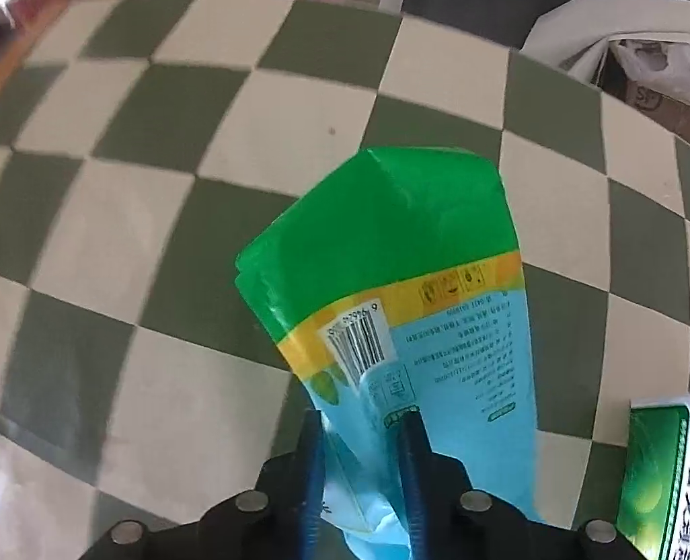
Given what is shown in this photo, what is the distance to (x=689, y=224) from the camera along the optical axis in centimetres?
28.5

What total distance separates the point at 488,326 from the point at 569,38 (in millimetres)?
898

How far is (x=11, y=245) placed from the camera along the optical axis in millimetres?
229

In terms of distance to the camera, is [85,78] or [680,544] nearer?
[680,544]

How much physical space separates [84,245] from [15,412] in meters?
0.121

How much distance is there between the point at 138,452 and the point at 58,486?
6.7cm

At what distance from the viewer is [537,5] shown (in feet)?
2.268

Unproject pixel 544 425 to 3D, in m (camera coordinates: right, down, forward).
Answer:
(0.122, 0.087, 0.221)

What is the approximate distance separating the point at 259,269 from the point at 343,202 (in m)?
0.029

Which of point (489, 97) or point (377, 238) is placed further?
point (489, 97)

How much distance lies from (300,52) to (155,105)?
12.1 cm

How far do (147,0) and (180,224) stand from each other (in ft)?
0.927

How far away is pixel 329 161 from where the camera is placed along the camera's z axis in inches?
10.37

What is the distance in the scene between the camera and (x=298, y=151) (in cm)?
26.4

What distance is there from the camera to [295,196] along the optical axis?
0.831 feet

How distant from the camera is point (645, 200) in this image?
28.5 centimetres

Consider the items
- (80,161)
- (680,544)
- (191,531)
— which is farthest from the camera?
(80,161)

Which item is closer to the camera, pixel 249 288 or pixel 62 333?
pixel 249 288

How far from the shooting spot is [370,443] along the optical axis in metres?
0.112

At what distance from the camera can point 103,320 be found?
0.721 ft

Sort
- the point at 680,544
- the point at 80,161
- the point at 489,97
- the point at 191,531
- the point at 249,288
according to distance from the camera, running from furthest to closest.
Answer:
the point at 489,97
the point at 80,161
the point at 680,544
the point at 249,288
the point at 191,531

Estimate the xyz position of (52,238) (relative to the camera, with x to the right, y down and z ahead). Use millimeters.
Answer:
(-202, -33, 233)

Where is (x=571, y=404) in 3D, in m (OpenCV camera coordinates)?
(0.145, 0.077, 0.226)
